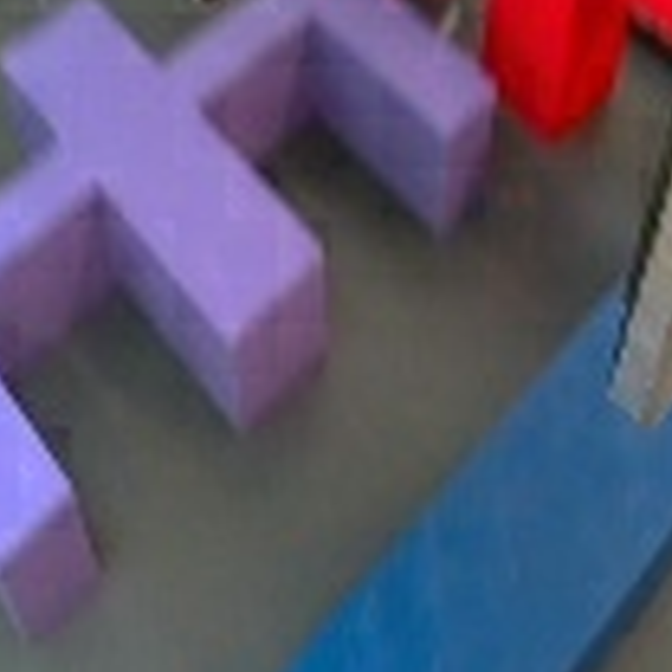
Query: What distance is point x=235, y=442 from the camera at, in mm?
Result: 257 millimetres.
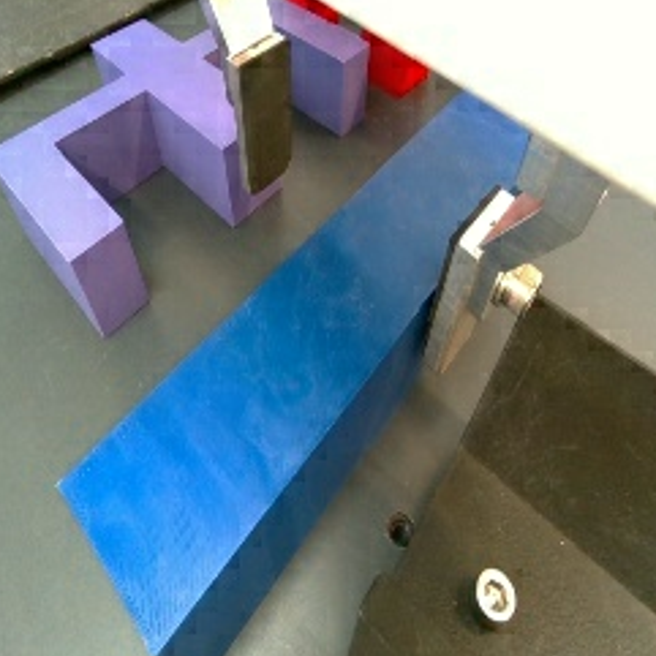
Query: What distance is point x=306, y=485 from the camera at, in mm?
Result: 102 millimetres.
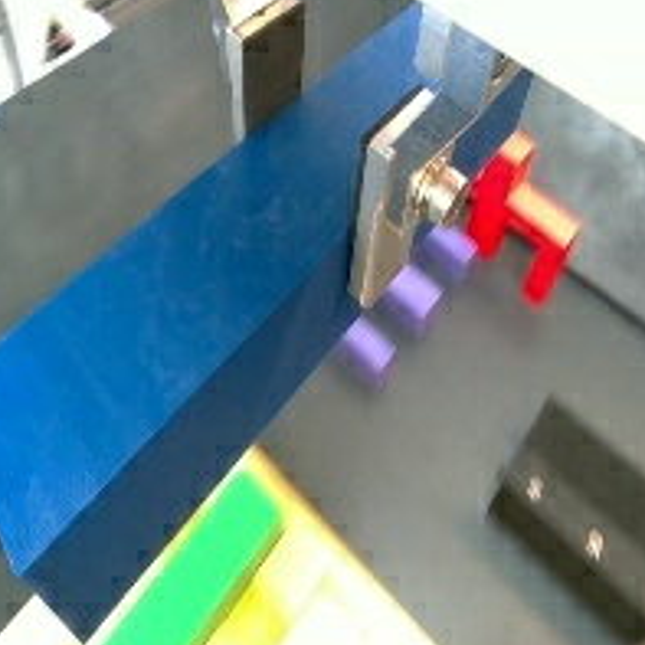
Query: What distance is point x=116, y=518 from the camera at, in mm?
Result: 107 millimetres.
